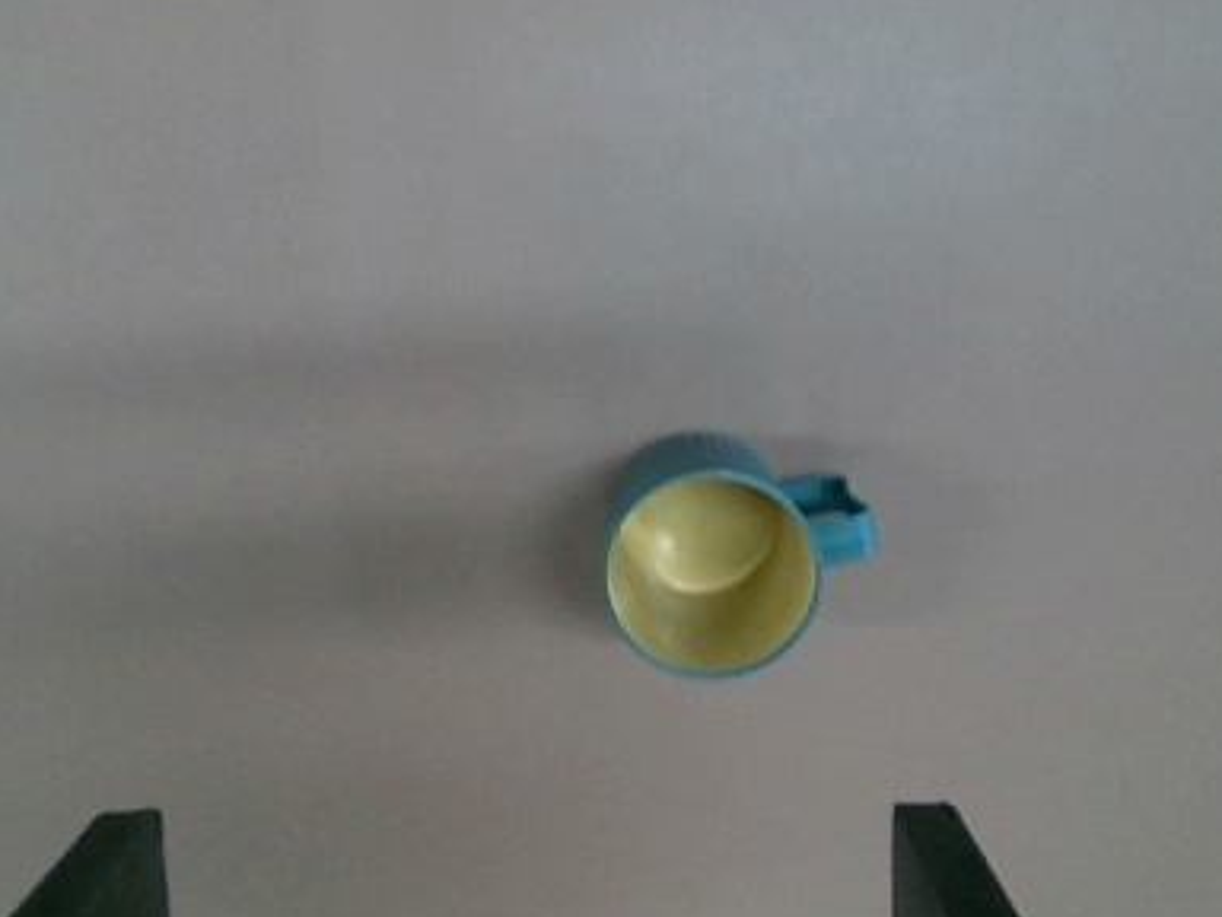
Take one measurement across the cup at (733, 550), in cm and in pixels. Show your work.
True size ≈ 9.0 cm
Endpoints: (687, 677), (765, 465)
Size in the image = √((765 − 687)² + (677 − 465)²) = 226 px
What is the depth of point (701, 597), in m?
0.547
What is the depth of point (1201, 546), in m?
0.556
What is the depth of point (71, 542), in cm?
56.3
